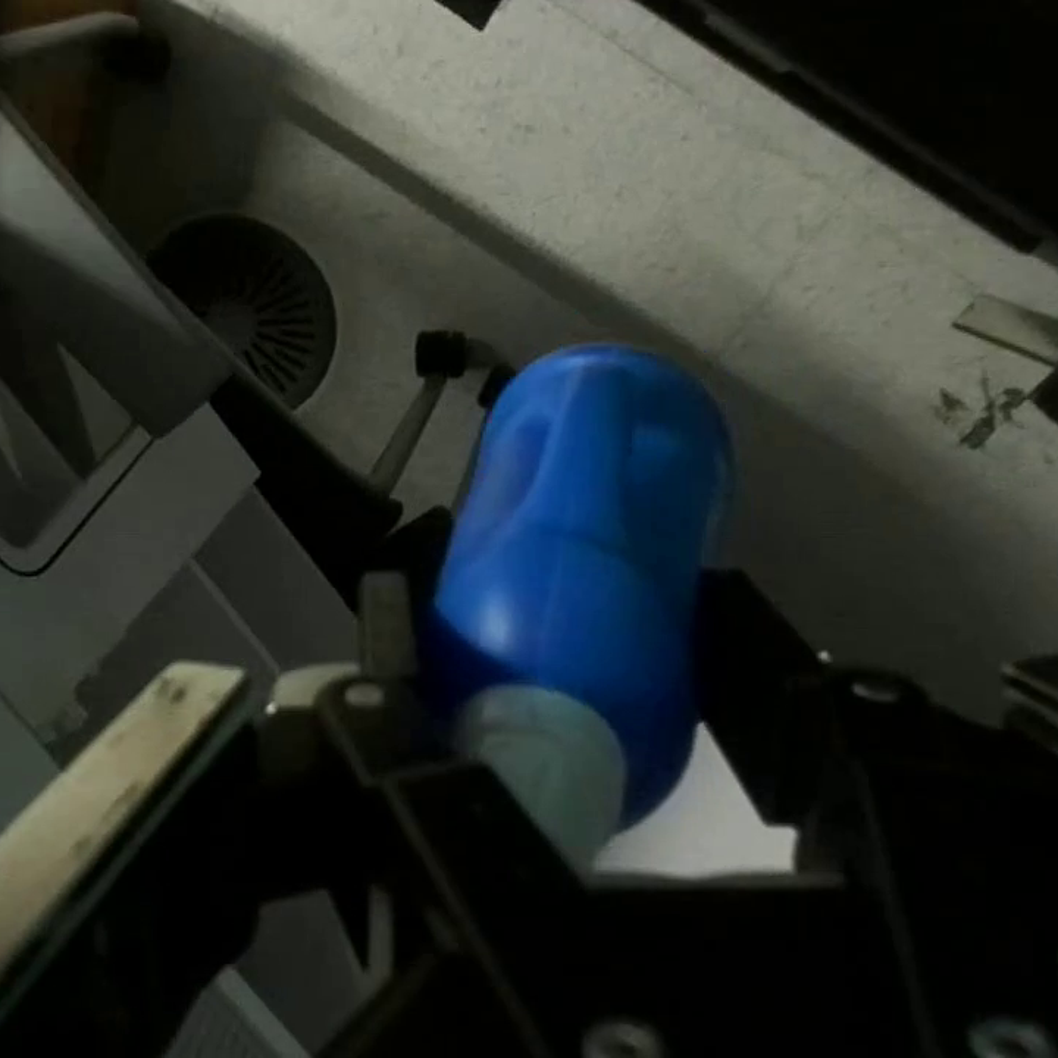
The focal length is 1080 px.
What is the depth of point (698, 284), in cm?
107.8
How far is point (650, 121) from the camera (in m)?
1.03
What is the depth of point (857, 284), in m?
1.05
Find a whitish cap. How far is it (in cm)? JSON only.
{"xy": [544, 750], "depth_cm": 13.4}
